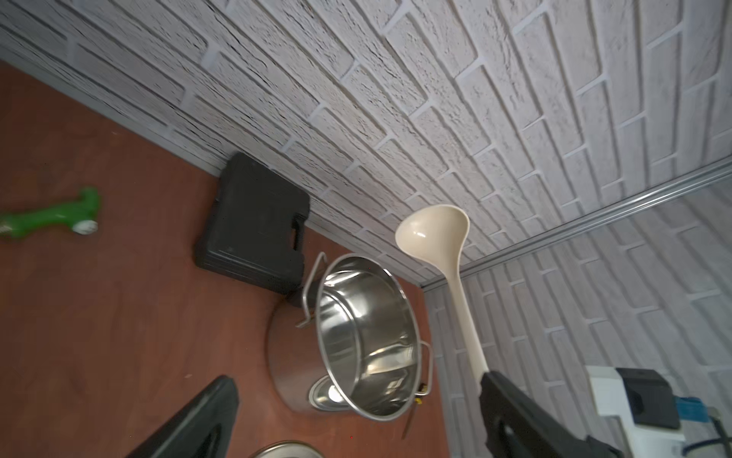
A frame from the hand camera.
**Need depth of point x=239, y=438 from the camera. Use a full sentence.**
The distance between the lens and point x=239, y=438 is 38.6 cm.

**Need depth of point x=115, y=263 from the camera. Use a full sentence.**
The distance between the lens and point x=115, y=263 is 36.2 cm.

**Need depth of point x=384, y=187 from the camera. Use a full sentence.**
The distance between the lens and point x=384, y=187 is 63.5 cm.

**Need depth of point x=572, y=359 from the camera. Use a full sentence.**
The distance between the lens and point x=572, y=359 is 64.2 cm.

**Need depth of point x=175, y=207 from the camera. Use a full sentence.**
The distance between the lens and point x=175, y=207 is 45.0 cm.

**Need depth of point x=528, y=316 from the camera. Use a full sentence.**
The distance between the lens and point x=528, y=316 is 74.3 cm.

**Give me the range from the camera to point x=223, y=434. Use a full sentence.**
Seen from the camera, point x=223, y=434 lies at a depth of 8.5 cm.

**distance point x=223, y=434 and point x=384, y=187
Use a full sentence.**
The distance of point x=223, y=434 from point x=384, y=187 is about 58.5 cm.

